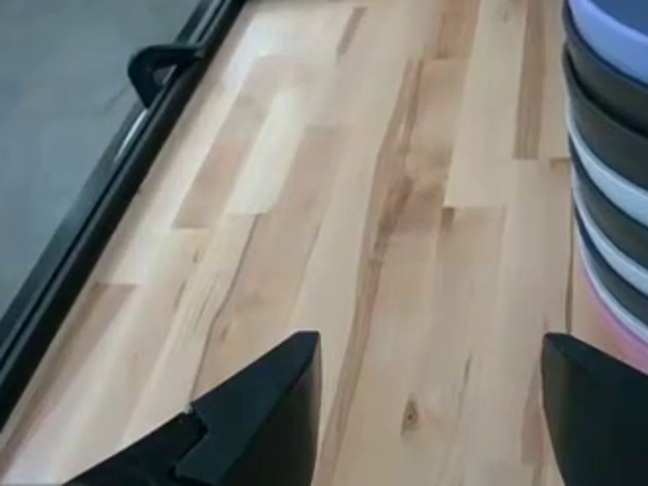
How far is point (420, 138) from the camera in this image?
19.47 inches

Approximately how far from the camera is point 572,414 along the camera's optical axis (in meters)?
0.088

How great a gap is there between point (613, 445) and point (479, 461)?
265 millimetres

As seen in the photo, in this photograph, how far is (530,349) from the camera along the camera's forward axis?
0.352 metres

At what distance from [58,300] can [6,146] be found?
7.841ft

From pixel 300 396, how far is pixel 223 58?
0.624 metres

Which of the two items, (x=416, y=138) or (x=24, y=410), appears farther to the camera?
(x=416, y=138)

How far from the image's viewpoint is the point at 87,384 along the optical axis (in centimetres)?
44.4

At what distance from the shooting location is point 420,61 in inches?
21.91

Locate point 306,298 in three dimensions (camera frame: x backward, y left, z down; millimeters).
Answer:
(-430, 11, 37)

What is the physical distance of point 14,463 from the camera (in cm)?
42.1

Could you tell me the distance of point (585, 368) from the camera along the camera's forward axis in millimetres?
85

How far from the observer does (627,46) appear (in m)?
0.172

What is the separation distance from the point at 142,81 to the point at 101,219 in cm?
19.2

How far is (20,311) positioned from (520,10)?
1.584 feet

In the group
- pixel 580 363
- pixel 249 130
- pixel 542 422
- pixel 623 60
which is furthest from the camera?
pixel 249 130

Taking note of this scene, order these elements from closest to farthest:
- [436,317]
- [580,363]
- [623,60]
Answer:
[580,363] < [623,60] < [436,317]

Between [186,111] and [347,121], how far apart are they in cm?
17.7

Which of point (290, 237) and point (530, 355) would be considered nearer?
point (530, 355)

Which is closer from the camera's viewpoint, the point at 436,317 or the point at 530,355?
the point at 530,355

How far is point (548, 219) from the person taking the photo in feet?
1.326

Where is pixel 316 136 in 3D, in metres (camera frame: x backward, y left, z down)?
(-0.536, 0.005, -0.089)

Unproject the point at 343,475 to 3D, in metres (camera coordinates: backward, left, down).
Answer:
(-0.343, -0.011, 0.126)
